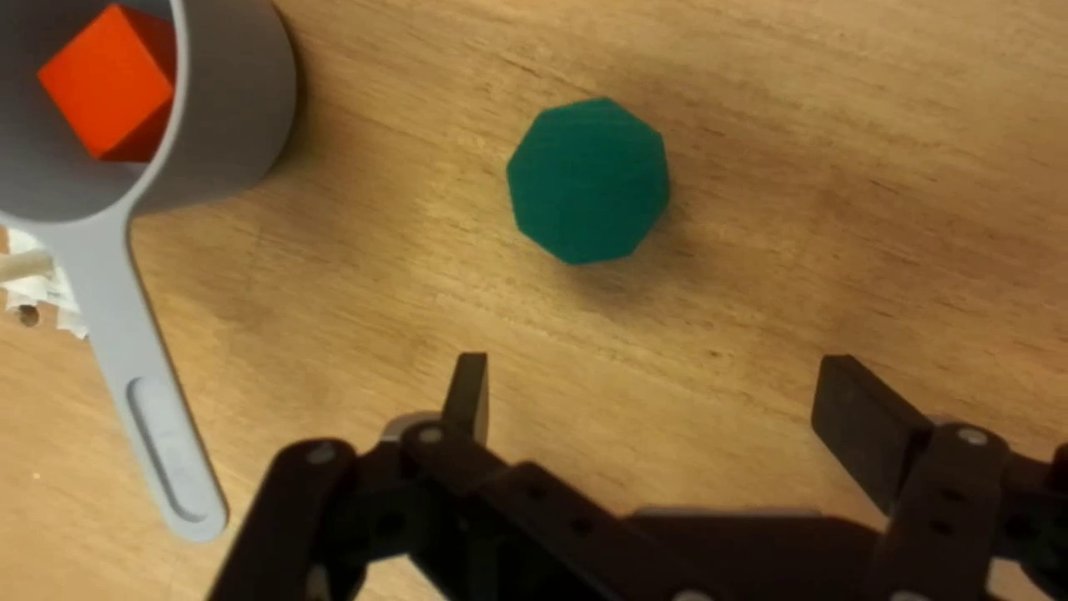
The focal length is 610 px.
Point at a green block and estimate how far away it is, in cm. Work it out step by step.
Position in the image: (587, 182)
Opposite edges: (541, 247), (635, 116)
Span in the image = sqrt((635 - 541)**2 + (247 - 116)**2) = 161 px
True span ~ 3.7 cm
Distance = focal length * true span / span in the image = 610 * 3.7 / 161 = 14.0 cm
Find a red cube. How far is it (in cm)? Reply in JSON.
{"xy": [108, 83], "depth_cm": 16.3}
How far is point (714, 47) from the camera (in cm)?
16.8
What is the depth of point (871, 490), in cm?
13.4
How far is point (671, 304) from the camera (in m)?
0.184
